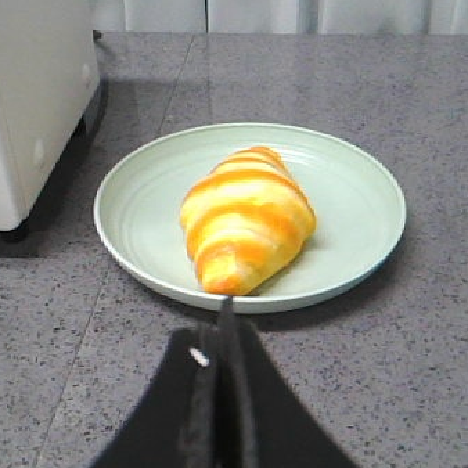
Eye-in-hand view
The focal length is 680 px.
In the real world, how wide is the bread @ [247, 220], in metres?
about 0.077 metres
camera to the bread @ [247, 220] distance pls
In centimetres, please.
about 38.3 centimetres
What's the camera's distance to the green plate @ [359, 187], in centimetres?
about 46.0 centimetres
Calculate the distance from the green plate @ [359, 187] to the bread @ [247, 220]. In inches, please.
about 4.4 inches
